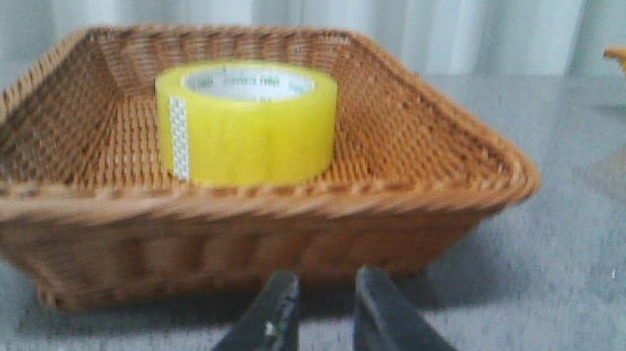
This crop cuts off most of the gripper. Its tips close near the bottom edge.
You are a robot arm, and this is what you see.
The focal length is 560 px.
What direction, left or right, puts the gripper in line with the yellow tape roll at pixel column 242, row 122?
left
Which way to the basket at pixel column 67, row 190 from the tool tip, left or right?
left
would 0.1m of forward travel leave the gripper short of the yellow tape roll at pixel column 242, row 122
yep
